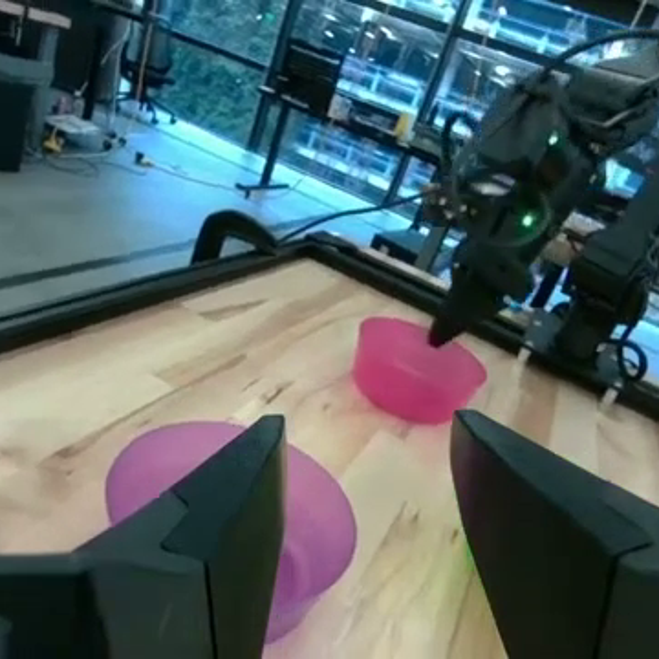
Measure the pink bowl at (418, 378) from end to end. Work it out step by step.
Actual span: about 10.3 cm
Edge pixels: (357, 345), (466, 400)
Span in the image = sqrt((466 - 357)^2 + (400 - 345)^2) = 122 px
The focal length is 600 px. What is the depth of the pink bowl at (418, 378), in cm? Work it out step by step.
Distance from the camera = focal length * actual span / span in the image = 600 * 10.3 / 122 = 50.7 cm
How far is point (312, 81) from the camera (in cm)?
379.8
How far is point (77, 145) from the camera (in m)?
4.104
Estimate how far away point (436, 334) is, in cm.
53.9
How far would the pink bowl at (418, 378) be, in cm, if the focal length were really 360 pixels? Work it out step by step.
Distance from the camera = focal length * actual span / span in the image = 360 * 10.3 / 122 = 30.4 cm
